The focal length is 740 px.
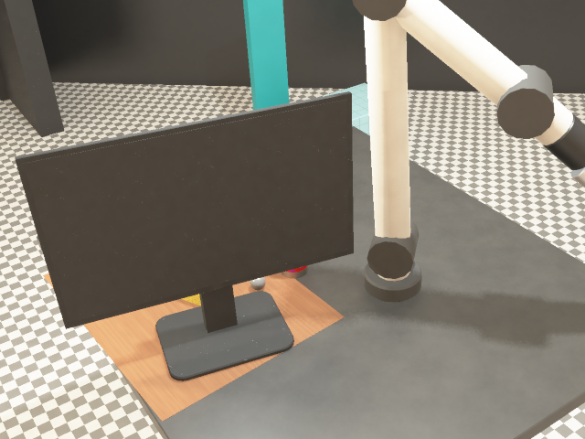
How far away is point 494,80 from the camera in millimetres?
1101

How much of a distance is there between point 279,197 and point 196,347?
30.6 centimetres

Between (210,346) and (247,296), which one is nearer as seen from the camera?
(210,346)

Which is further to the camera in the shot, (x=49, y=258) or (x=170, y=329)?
(x=170, y=329)

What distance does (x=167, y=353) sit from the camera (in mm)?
1288

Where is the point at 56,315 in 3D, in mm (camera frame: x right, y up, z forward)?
(-806, -326, 2577)

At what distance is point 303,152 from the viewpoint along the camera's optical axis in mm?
1187

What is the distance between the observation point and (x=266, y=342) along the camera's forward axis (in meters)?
1.295

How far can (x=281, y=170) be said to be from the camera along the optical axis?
1.190 meters

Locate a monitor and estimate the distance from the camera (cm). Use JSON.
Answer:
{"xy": [196, 223], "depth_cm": 118.8}

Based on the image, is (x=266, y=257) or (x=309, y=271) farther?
(x=309, y=271)

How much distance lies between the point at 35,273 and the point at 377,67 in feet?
6.561

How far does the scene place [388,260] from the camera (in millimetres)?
1336

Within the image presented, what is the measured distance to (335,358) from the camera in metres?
1.268

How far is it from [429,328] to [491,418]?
0.219 m

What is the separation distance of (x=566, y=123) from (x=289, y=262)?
50.6cm

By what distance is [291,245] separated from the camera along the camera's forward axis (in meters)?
1.275

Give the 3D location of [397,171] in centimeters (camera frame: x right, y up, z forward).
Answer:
(17.7, 8.1, 125.1)
